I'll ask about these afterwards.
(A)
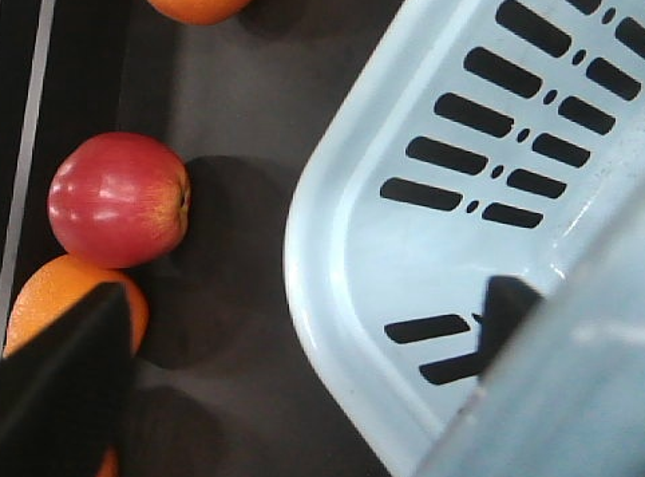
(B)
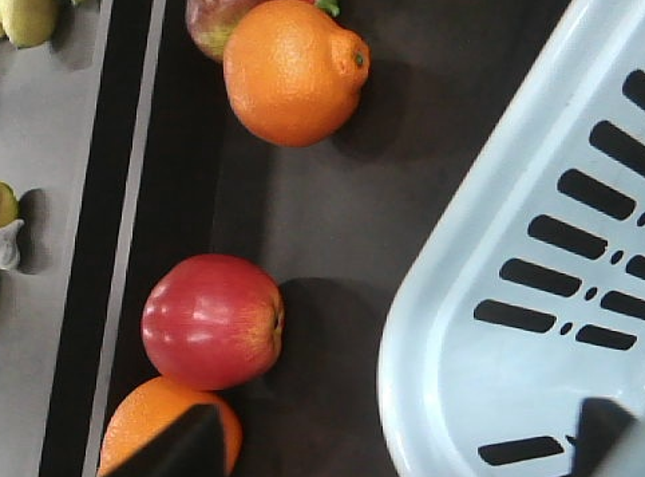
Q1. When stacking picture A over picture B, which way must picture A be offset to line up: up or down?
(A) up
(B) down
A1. B

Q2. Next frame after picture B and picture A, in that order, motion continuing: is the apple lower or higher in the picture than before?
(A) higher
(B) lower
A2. A

